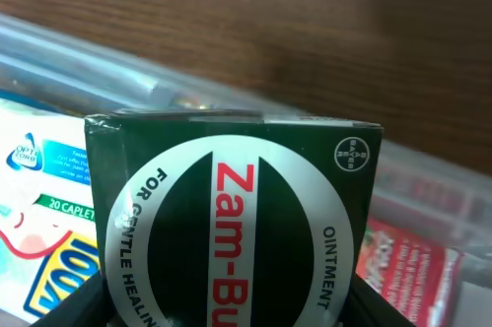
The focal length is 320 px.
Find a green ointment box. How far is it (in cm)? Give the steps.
Pixel: (233, 190)
Endpoints: (97, 229), (364, 229)
Apparent size = 364 − 97 = 267 px
Physical size ≈ 5.8 cm
Distance = focal length × physical size ÷ apparent size = 320 × 5.8 ÷ 267 = 7.0 cm
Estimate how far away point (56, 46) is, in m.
0.21
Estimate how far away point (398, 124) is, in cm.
18.9
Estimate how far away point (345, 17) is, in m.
0.20
